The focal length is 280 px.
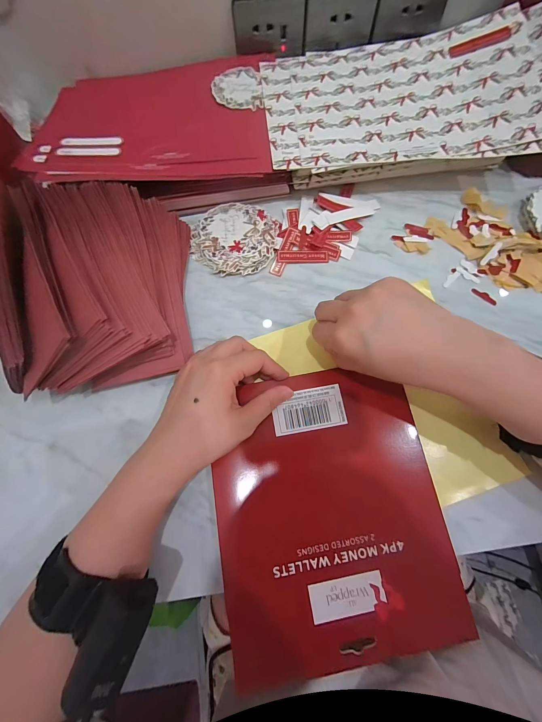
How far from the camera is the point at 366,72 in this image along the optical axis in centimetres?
34.3

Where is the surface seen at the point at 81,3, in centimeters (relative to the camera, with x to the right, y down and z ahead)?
(-21.3, -40.3, 32.0)

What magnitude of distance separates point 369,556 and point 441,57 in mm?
539

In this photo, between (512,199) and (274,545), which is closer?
(274,545)

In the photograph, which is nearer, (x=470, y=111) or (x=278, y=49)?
(x=470, y=111)

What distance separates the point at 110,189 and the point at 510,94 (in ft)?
1.430

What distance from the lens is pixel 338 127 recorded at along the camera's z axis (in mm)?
323

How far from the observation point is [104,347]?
0.236m

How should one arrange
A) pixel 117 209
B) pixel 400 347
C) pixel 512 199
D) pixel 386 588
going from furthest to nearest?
pixel 512 199 > pixel 117 209 > pixel 386 588 > pixel 400 347

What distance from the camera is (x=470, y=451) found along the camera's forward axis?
0.889ft

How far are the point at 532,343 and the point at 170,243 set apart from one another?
40.4cm

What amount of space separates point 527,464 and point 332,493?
18.4 centimetres

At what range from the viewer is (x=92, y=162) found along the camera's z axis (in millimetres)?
306

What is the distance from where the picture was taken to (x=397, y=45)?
0.349 metres

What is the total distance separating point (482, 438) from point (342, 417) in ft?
0.449

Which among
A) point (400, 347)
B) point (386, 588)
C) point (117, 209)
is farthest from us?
point (117, 209)

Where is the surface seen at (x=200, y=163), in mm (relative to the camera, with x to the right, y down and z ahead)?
(-78, -219, 316)

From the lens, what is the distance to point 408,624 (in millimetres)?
228

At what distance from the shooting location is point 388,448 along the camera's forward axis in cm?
26.5

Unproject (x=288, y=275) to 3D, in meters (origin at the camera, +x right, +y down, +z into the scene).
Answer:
(0.020, -0.099, 0.328)

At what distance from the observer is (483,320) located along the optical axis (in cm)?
31.2

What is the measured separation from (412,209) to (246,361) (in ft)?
0.956
